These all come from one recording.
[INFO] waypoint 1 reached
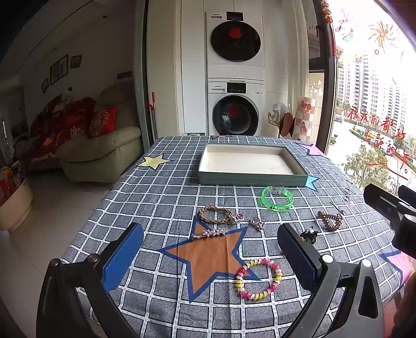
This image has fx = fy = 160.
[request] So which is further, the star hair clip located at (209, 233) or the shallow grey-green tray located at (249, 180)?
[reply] the shallow grey-green tray
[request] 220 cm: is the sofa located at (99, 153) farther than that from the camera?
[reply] nope
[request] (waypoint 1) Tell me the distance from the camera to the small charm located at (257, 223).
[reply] 28.0 cm
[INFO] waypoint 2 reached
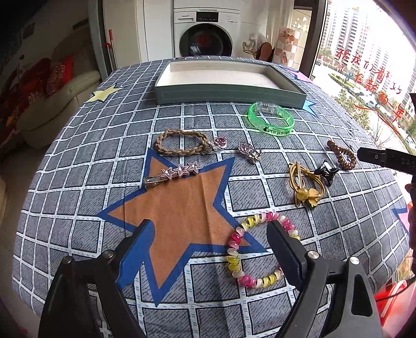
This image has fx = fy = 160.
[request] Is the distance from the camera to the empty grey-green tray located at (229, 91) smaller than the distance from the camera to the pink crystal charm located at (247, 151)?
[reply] nope
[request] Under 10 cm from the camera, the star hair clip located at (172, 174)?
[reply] nope
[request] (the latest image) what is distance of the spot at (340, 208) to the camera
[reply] 14.7 cm
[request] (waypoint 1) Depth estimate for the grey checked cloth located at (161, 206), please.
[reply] 33.0 cm
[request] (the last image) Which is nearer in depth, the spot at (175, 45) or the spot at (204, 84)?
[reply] the spot at (204, 84)
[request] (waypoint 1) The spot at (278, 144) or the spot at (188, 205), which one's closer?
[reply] the spot at (188, 205)
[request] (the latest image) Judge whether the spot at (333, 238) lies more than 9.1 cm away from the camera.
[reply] yep
